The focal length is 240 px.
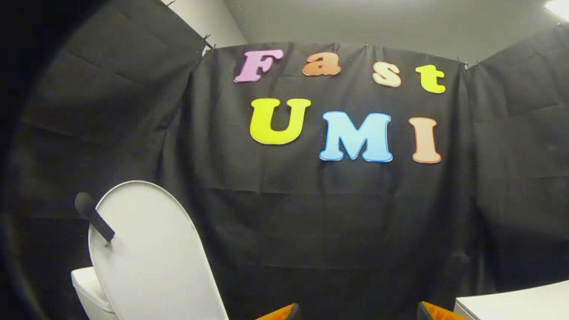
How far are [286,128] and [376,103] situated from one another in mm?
513

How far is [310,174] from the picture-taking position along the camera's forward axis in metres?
1.172

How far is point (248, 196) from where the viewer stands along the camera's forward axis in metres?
1.182

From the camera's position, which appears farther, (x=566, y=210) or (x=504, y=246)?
(x=504, y=246)

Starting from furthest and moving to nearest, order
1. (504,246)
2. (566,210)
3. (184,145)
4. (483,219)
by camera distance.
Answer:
(184,145), (483,219), (504,246), (566,210)

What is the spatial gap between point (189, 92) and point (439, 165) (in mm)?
1517

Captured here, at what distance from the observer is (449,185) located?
105.3 cm

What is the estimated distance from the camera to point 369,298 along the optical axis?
3.175ft

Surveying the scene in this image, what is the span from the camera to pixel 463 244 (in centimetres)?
91.8

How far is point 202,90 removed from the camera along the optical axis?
1371mm

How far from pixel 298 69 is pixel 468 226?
1.401 meters

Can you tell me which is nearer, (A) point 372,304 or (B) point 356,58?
(A) point 372,304

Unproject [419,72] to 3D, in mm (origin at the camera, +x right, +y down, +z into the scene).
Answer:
(781, -682, 1282)

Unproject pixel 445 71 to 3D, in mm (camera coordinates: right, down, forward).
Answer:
(973, -744, 1258)

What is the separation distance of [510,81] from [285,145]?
132.3 centimetres

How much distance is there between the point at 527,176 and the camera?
2.165ft

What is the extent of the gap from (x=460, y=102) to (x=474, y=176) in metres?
0.542

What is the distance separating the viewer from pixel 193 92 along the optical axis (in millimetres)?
1359

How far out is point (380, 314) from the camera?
938mm

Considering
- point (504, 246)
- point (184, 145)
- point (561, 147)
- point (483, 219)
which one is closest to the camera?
point (561, 147)

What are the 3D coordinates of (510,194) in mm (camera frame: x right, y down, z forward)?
(999, 131, 734)

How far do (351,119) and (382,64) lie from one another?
51.1cm

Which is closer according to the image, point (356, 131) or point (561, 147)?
point (561, 147)
